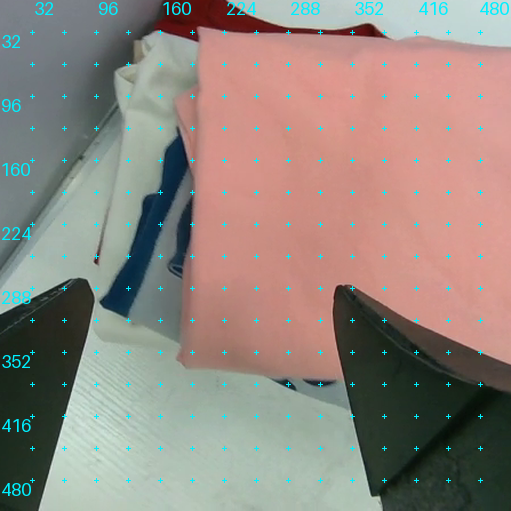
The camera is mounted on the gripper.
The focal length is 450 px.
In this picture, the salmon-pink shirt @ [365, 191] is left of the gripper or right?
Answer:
Looks like right.
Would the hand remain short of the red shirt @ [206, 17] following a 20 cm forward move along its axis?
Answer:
Yep
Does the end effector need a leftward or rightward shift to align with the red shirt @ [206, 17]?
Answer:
Left, I think.
